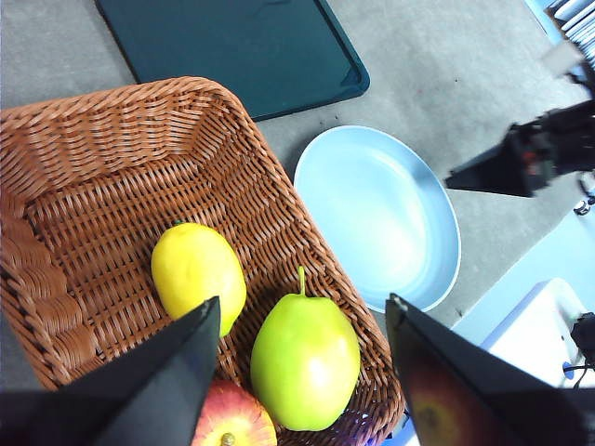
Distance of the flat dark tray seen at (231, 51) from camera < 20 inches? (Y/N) Y
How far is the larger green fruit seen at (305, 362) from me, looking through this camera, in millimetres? 261 millimetres
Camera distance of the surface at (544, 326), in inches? 19.7 inches
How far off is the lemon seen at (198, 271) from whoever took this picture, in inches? 10.5 inches
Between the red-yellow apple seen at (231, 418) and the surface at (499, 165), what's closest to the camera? the red-yellow apple seen at (231, 418)
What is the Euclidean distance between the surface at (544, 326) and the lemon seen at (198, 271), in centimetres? 43.1 centimetres
